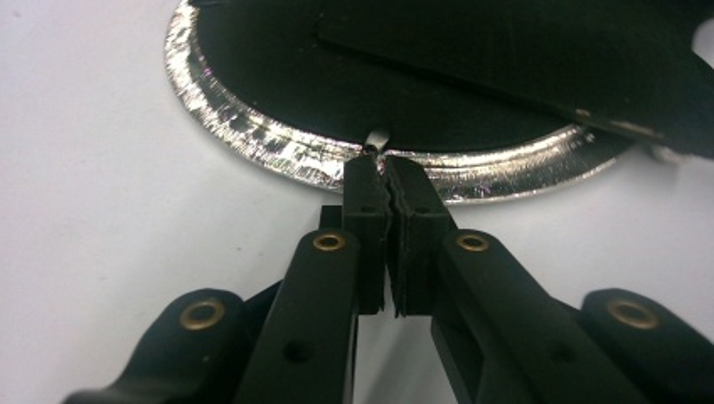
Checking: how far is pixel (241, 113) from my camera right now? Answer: 11.6 cm.
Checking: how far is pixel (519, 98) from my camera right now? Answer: 10.6 cm.
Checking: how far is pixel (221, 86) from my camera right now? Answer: 12.0 cm.
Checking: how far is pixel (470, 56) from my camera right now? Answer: 11.6 cm.
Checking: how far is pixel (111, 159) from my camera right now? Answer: 12.6 cm.
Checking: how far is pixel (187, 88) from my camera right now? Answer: 12.5 cm.
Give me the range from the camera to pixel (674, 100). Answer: Maybe 10.0 cm.
